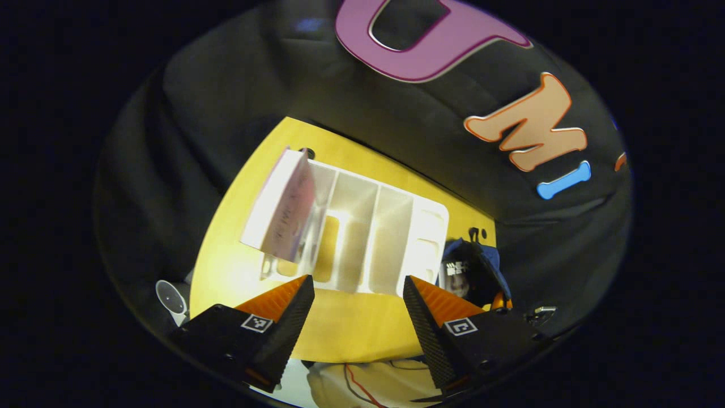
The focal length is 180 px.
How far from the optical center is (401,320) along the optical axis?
434 millimetres

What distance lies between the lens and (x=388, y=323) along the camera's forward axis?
41.7 cm

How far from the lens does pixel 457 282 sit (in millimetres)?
522

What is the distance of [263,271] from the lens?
31.2cm

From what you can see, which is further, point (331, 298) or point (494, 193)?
point (494, 193)

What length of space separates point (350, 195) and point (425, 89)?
0.311 meters

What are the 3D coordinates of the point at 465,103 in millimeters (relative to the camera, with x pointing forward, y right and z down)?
(277, 217, -249)

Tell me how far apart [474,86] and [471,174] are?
0.360m

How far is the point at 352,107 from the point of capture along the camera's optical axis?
40.2cm

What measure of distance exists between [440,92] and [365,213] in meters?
0.333

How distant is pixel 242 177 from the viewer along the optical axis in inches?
16.04

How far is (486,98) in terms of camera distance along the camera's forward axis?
0.238 m

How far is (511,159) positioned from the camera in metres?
0.368

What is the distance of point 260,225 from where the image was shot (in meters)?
0.198

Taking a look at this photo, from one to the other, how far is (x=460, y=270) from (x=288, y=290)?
614 mm

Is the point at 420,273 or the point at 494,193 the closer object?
the point at 420,273

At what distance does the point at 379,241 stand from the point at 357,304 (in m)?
0.200

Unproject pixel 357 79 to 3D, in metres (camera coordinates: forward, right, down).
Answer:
(0.302, -0.012, -0.317)

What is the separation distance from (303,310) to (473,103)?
0.461m

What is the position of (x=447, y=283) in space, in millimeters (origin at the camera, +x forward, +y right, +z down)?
(516, 284, 290)

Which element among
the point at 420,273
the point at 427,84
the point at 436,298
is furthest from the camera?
the point at 420,273

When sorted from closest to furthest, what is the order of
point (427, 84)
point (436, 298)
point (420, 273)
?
1. point (436, 298)
2. point (427, 84)
3. point (420, 273)

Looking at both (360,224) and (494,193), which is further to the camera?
(494,193)
